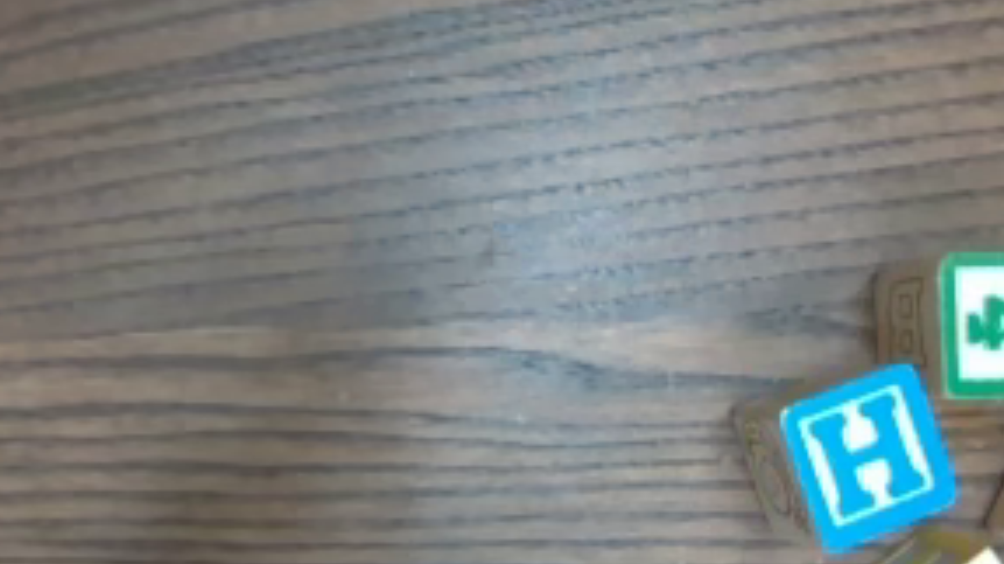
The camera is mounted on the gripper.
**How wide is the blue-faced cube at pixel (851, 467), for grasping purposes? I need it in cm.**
The blue-faced cube at pixel (851, 467) measures 3.9 centimetres across.

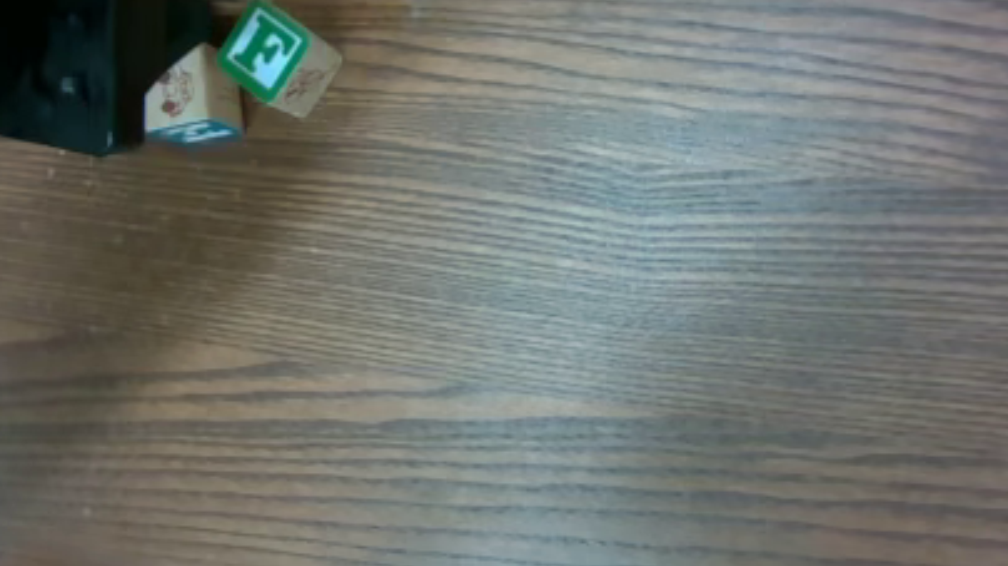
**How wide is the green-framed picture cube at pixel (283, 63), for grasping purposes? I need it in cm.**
The green-framed picture cube at pixel (283, 63) measures 3.9 centimetres across.

